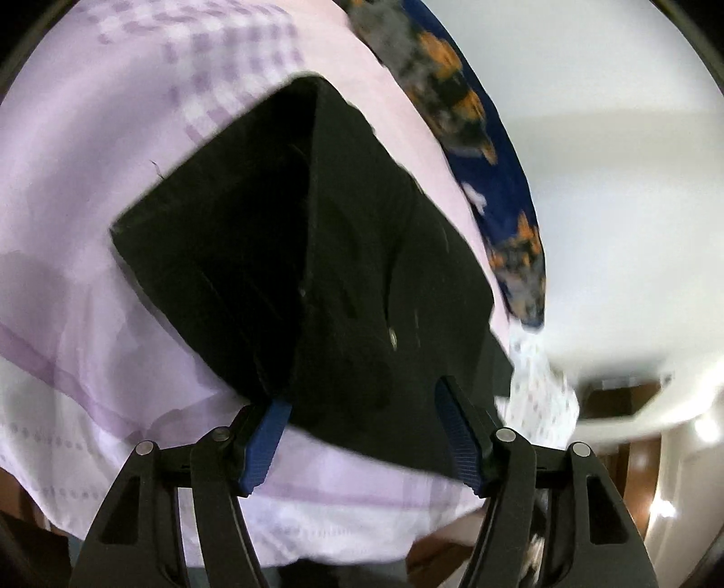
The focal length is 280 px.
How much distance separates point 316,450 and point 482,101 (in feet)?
1.61

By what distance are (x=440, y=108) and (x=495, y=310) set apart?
442 millimetres

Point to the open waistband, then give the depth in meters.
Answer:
(217, 235), 0.102 meters

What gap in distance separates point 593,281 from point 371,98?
858 mm

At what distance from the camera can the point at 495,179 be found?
1.311 ft

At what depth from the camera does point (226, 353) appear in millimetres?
105

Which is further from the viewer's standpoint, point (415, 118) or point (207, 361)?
point (415, 118)

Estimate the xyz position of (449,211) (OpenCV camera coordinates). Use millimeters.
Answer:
(124, -137, 374)

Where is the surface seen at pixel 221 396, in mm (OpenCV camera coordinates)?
(-61, 39, 104)

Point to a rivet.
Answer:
(392, 337)

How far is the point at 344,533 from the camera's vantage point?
15.1cm

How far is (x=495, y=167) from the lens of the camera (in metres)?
0.38

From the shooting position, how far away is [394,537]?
20.2 centimetres

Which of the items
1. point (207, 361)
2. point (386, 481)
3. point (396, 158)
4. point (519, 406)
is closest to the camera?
point (207, 361)

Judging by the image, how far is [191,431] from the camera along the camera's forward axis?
90 millimetres

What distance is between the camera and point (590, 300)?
73.0 cm

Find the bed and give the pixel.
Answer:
(91, 226)

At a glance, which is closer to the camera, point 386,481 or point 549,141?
point 386,481

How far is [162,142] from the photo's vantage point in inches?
3.12

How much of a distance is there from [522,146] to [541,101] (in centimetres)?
11.8
